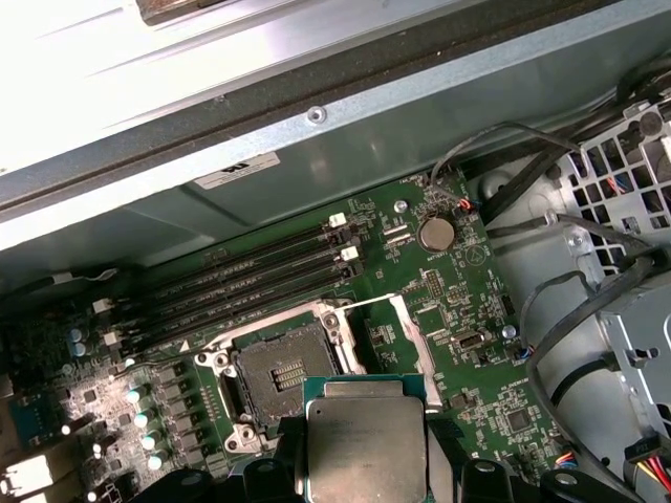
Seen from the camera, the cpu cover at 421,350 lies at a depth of 25.2 centimeters.
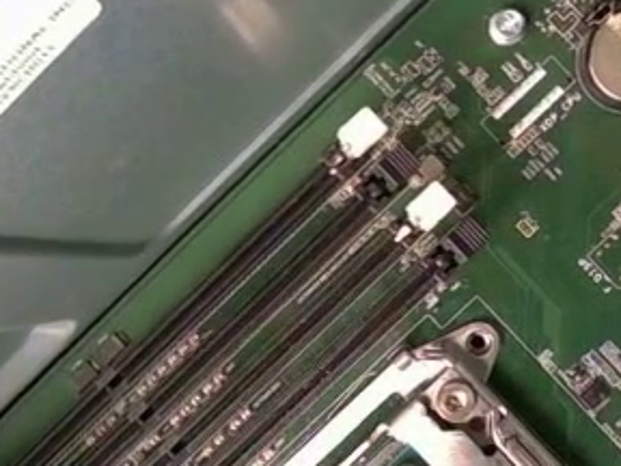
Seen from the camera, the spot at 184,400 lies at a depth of 19.3 centimeters.
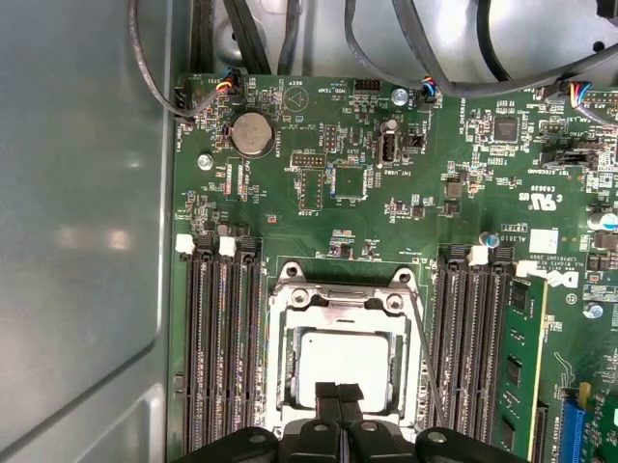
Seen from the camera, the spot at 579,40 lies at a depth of 19.1 centimeters.
